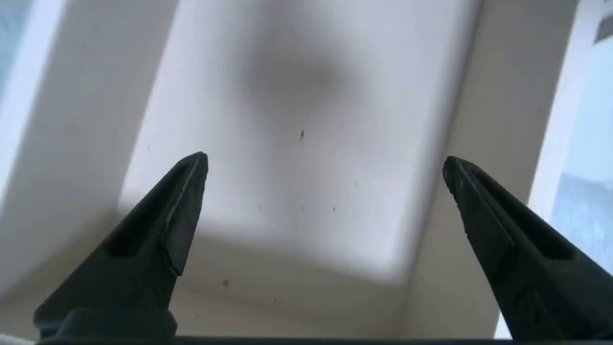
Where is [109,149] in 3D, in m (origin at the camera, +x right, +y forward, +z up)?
(-0.177, 0.284, 0.019)

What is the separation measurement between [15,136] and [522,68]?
14.21 inches

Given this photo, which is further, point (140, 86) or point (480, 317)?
point (140, 86)

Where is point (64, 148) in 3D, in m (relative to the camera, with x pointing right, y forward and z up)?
(-0.174, 0.227, 0.016)

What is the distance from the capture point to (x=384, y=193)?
346 mm

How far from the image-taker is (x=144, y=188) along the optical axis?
0.32m

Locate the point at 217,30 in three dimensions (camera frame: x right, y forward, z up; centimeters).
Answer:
(-9.2, 33.7, 15.1)

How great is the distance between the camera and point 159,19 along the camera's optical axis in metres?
0.30

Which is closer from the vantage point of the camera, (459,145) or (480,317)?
(480,317)

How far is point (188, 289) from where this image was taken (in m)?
0.32

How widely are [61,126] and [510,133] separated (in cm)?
33.5

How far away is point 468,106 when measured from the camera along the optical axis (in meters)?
0.32

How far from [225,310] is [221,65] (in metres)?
0.25

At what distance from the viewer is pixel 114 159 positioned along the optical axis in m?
0.29

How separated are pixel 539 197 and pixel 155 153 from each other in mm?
336

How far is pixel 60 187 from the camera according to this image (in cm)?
23.5

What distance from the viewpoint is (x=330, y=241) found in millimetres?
340

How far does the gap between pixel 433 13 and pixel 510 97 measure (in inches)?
6.37

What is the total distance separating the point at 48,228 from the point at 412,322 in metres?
0.33

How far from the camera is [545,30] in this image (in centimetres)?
23.8

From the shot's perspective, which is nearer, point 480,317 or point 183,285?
point 480,317
